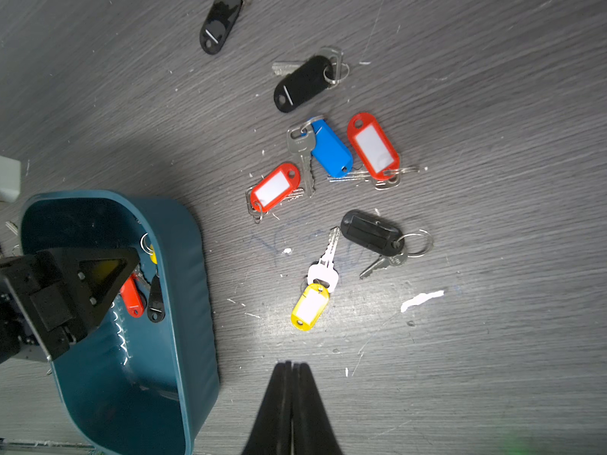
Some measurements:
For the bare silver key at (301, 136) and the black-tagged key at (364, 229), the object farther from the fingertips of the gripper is the bare silver key.
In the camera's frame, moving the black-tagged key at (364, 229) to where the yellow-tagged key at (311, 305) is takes 4 centimetres left, 6 centimetres down and 3 centimetres forward.
